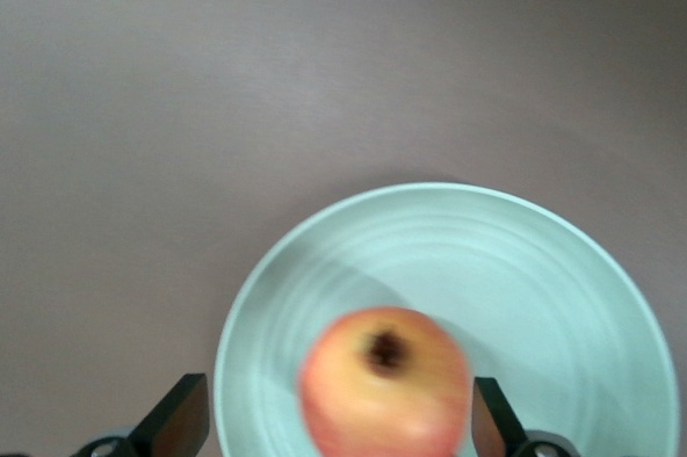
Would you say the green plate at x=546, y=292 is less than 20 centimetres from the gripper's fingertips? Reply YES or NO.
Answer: YES
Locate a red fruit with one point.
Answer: x=389, y=413
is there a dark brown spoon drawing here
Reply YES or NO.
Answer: NO
